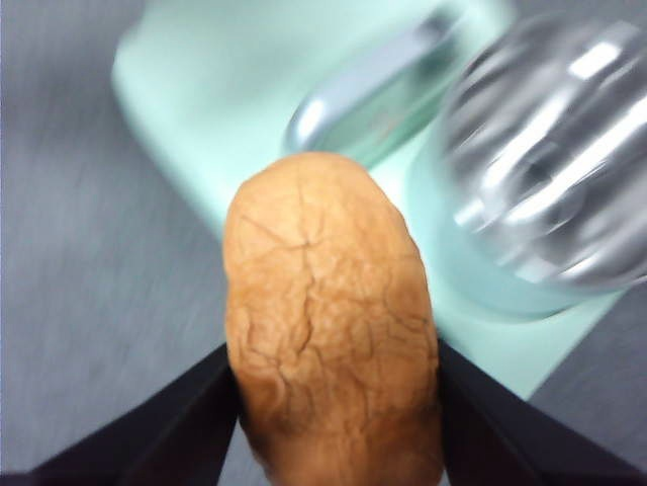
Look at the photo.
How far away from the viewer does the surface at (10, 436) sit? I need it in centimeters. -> 30.6 cm
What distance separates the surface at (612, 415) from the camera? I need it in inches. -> 13.5 in
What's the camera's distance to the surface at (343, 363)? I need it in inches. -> 3.6 in
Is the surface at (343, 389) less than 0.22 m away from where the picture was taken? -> yes
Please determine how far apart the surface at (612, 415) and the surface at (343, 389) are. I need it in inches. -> 13.5 in
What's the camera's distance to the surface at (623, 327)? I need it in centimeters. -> 36.6 cm
